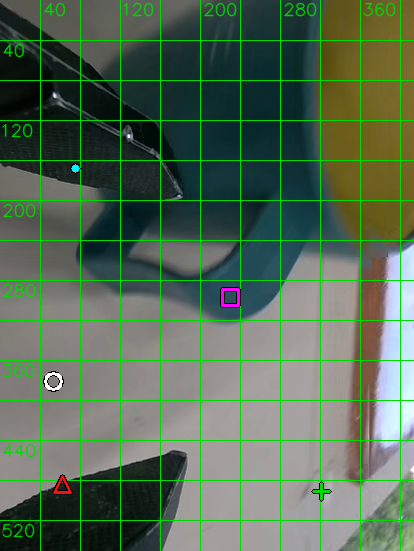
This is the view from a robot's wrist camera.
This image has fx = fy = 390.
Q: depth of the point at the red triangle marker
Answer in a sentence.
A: Relative to the camera, the point at the red triangle marker sits at a depth of 0.086 meters.
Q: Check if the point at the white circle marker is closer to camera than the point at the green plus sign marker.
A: Yes.
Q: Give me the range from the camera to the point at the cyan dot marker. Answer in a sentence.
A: Relative to the camera, the point at the cyan dot marker sits at a depth of 0.079 meters.
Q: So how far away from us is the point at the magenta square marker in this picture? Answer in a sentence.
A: The estimated depth of the point at the magenta square marker from the camera is 0.089 meters.
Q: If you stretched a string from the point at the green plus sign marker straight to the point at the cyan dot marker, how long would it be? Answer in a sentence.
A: The vector from the point at the green plus sign marker to the point at the cyan dot marker has a length of 0.301 meters.
